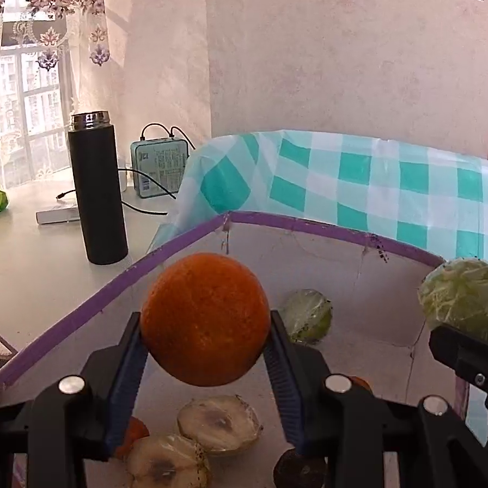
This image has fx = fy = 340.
Listing the wrapped green fruit at pixel (309, 316) and the black flask by position from left to right, someone accidentally reversed the order. Which ended up first, the black flask or the wrapped green fruit at pixel (309, 316)?
Answer: the wrapped green fruit
From the camera's view, would pushing the black flask on its right side make it slide toward the wrapped green fruit at pixel (309, 316)?
Answer: no
Would the test x < width / 2 evaluate to true for the small teal tin at pixel (157, 166)?
Answer: yes
Trimming the image upward from its lower edge, which of the wrapped green fruit at pixel (309, 316) or the black flask is the first to be trimmed off?
Answer: the wrapped green fruit
